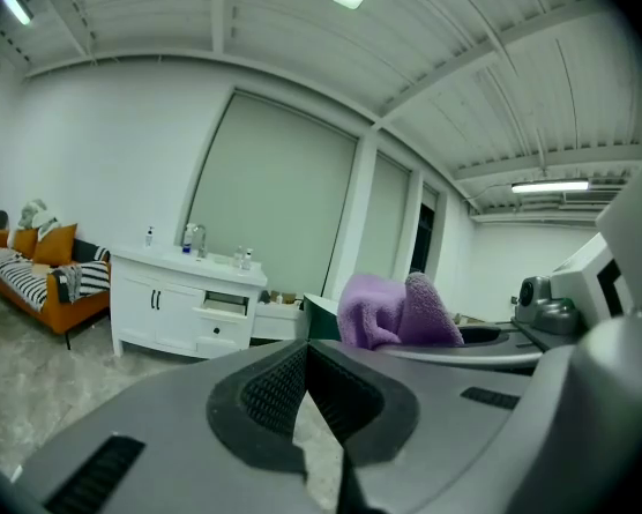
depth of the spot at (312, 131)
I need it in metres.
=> 1.723 m.
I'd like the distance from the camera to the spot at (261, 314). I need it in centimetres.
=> 152.2 cm.
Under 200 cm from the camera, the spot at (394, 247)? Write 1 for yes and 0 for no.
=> 0
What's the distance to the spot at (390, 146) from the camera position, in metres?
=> 1.994 m.
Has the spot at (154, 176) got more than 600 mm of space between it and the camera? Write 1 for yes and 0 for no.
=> 1
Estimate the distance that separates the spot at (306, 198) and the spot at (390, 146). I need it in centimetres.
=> 136.8 cm.
